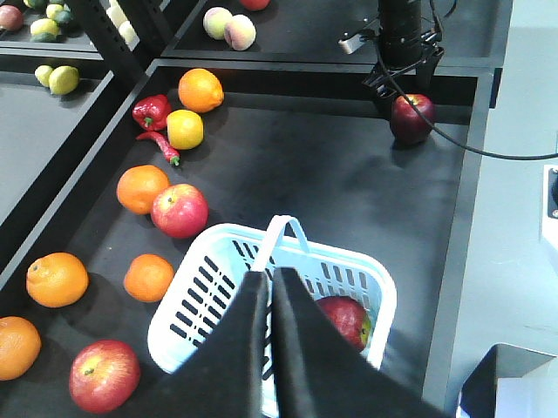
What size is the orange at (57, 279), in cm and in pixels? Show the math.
Actual span ≈ 9.0 cm
Edge pixels: (57, 252), (57, 306)
Span in pixels = 306 − 252 = 54 px
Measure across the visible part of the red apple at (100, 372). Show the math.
Actual span ≈ 9.4 cm
Edge pixels: (80, 352), (127, 399)
Span in pixels = √((127 − 80)² + (399 − 352)²) = 66 px
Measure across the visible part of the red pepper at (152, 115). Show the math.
Actual span ≈ 7.7 cm
Edge pixels: (152, 96), (152, 130)
Span in pixels = 130 − 96 = 34 px
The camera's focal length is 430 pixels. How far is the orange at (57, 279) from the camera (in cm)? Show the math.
Depth = focal length × actual span / span in pixels = 430 × 9.0 / 54 = 71.7 cm
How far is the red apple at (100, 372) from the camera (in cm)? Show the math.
Depth = focal length × actual span / span in pixels = 430 × 9.4 / 66 = 61.2 cm
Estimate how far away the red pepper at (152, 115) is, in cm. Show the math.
Depth = focal length × actual span / span in pixels = 430 × 7.7 / 34 = 97.4 cm
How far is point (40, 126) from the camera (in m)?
1.127
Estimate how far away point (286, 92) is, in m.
0.921
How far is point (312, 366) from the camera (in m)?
0.071
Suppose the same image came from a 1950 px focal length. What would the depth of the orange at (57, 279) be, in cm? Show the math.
Depth = focal length × actual span / span in pixels = 1950 × 9.0 / 54 = 325.0 cm
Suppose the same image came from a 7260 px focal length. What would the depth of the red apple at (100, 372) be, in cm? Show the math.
Depth = focal length × actual span / span in pixels = 7260 × 9.4 / 66 = 1034.0 cm
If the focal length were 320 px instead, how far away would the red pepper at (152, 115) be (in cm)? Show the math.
Depth = focal length × actual span / span in pixels = 320 × 7.7 / 34 = 72.5 cm
